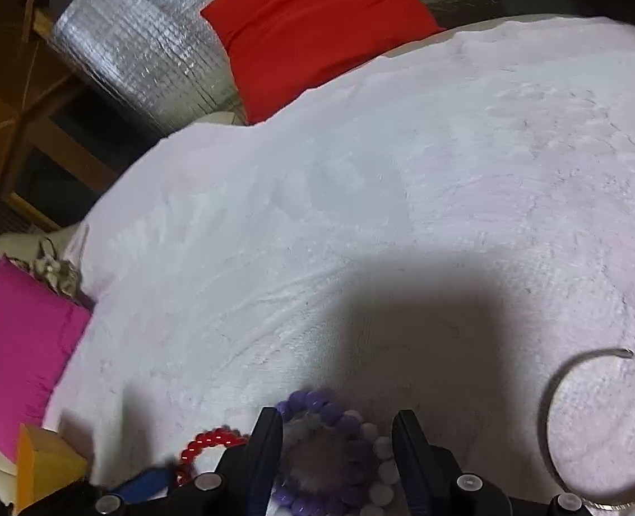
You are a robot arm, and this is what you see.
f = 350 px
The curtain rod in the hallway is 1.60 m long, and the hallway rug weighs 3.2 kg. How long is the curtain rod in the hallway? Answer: 1.60 m
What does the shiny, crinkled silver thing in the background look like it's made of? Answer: Foil-like reflective sheeting
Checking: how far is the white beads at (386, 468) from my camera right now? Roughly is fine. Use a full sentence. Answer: The camera is separated from the white beads at (386, 468) by 113 mm.
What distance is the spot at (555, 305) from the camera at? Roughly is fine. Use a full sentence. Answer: The picture puts the spot at (555, 305) at a depth of 117 mm.
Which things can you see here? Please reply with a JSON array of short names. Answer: ["red cushion", "pink cushion", "white cover", "red bead bracelet", "purple and white bead bracelet", "silver-coloured bangle", "yellow object", "blue object", "shiny silver sheet", "black gripper"]
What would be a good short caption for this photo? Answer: Bracelets on a white cover
